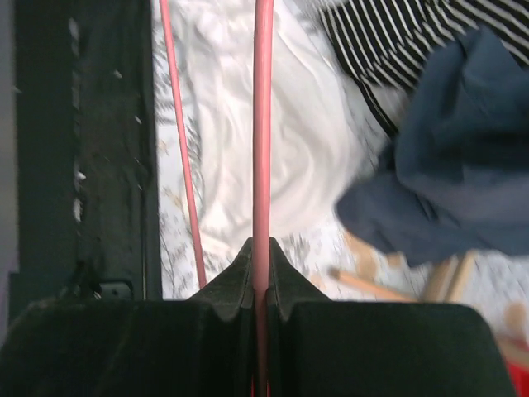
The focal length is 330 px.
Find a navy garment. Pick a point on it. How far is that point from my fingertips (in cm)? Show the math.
Where the fingertips would meet: pixel (261, 244), depth ~ 14.9 cm
Navy garment: pixel (449, 193), depth ~ 25.9 cm
Forward = object depth - fingertip depth = 25.9 - 14.9 = 11.0 cm
Right of the fingertips ~ 15.0 cm
Down from the fingertips ~ -2.6 cm
Total distance = sqrt(forward**2 + right**2 + down**2) = sqrt(11.0**2 + 15.0**2 + (-2.6)**2) = 18.8 cm
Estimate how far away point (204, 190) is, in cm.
35.5
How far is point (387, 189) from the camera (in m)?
0.361
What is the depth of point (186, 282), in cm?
35.4
